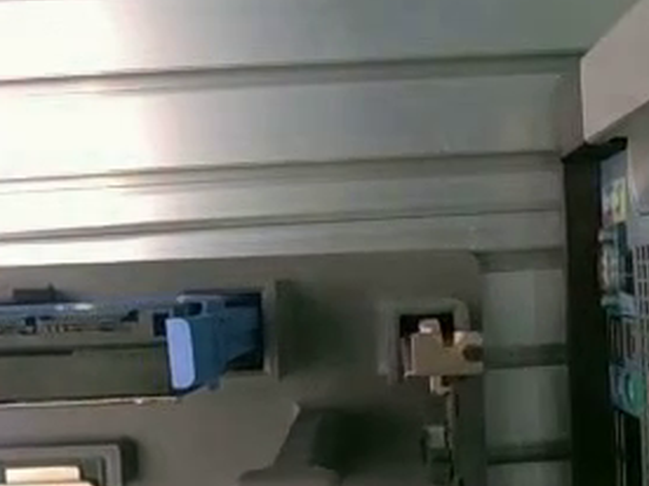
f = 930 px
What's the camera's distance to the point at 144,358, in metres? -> roughly 0.223 m
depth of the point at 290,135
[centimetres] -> roughly 38.1 cm
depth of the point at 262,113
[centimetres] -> roughly 38.2 cm
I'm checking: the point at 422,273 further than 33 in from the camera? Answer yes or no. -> no
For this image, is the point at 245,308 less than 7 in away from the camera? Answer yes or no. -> no
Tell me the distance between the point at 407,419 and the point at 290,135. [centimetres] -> roughly 12.4 cm
